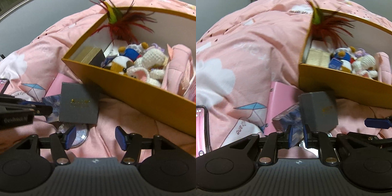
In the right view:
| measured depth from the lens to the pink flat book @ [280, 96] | 215 millimeters |
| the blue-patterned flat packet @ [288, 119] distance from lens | 180 millimeters |
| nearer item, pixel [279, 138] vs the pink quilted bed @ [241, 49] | pixel [279, 138] |
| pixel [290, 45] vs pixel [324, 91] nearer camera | pixel [324, 91] |
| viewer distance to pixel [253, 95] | 168 millimeters |
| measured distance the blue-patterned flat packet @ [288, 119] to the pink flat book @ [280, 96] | 54 millimeters |
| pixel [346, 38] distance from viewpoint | 296 millimeters |
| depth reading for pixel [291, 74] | 241 millimeters |
